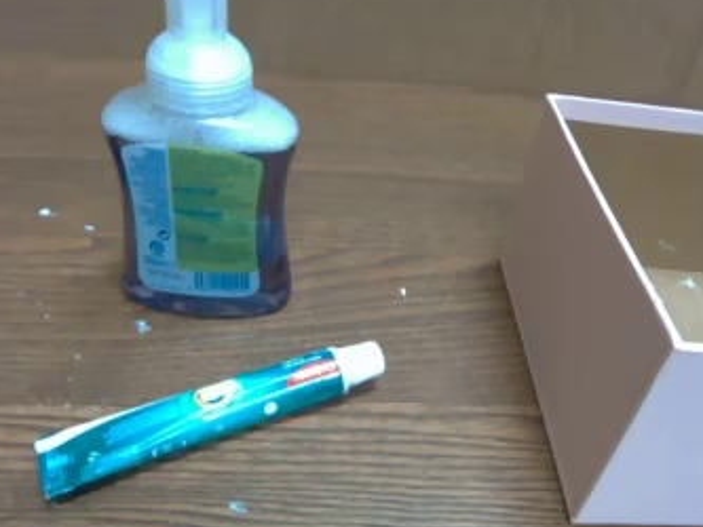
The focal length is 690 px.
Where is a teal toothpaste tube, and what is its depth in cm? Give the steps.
Location: (119, 443)
Endpoints: (41, 472), (378, 349)
Apparent size = √((378 − 41)² + (472 − 349)²) = 359 px
Actual size ≈ 14.5 cm
Depth = focal length × actual size ÷ apparent size = 690 × 14.5 ÷ 359 = 27.9 cm
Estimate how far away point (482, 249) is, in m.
0.421
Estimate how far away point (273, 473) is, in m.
0.280
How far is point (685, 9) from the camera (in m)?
0.579
